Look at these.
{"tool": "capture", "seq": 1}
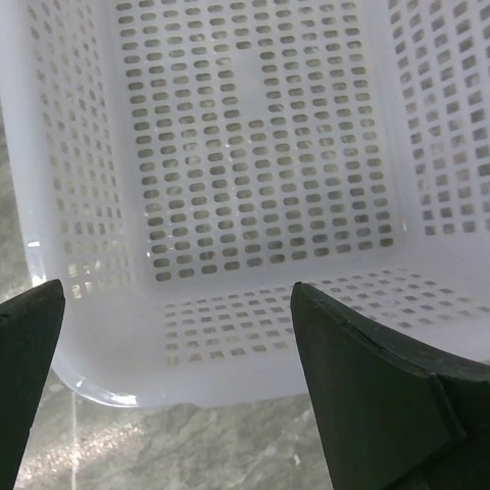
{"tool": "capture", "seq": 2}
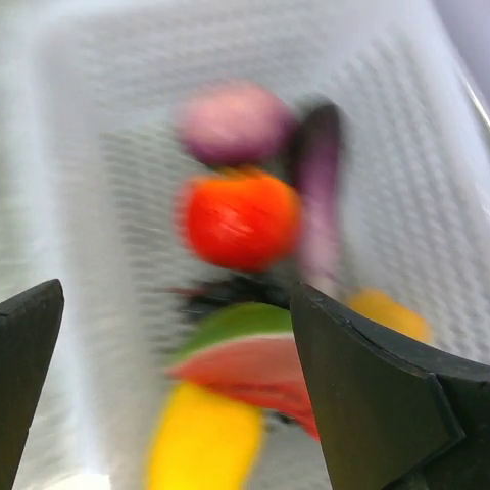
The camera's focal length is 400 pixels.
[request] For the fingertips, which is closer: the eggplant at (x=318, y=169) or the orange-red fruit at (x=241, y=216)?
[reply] It would be the orange-red fruit.
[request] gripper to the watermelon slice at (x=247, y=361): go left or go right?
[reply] Confirmed: right.
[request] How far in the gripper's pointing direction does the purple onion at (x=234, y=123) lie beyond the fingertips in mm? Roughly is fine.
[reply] The purple onion at (x=234, y=123): 153 millimetres.
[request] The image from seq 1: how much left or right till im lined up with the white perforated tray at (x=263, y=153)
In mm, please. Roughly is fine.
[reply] 56 millimetres right or so.
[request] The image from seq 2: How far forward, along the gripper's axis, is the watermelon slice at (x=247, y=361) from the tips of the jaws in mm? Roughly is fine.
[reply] It's 13 millimetres.
